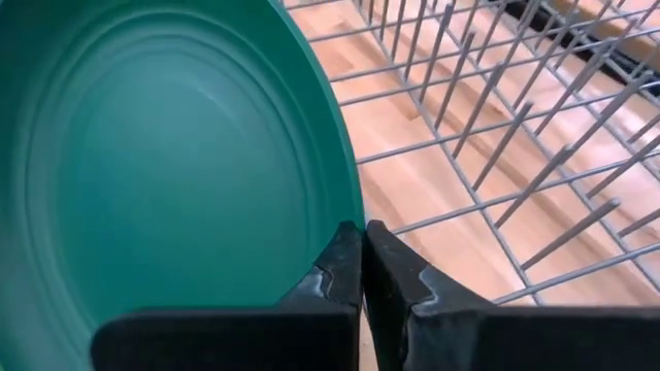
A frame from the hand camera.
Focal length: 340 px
The spot at pixel (394, 332) lies at roughly 71 millimetres from the camera.
The z-distance from the camera to the spot at pixel (556, 205) is 292 millimetres.
The distance from the camera to the spot at pixel (638, 191) is 297 millimetres.
When the spot at pixel (361, 77) and the spot at pixel (84, 166) are compared by camera distance, the farther is the spot at pixel (361, 77).
The real-world distance between the spot at pixel (361, 77) and the spot at pixel (73, 259) is approximately 325 millimetres.
A string stretched from the spot at pixel (168, 146) to the spot at pixel (638, 191) would measure 380 millimetres.
